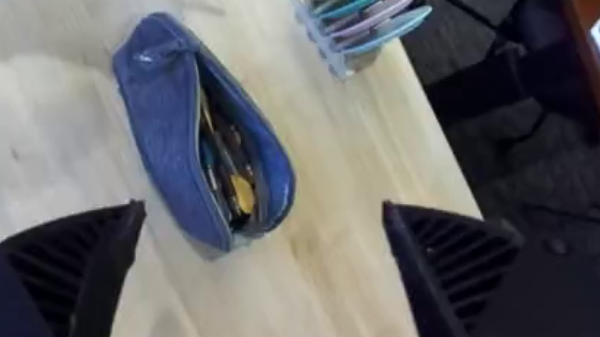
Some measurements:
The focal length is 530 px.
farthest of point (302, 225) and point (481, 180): point (481, 180)
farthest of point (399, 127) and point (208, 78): point (399, 127)
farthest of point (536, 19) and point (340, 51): point (536, 19)
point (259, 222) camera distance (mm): 528
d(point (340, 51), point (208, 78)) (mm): 232
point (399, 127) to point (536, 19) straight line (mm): 1363
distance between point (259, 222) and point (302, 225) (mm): 87
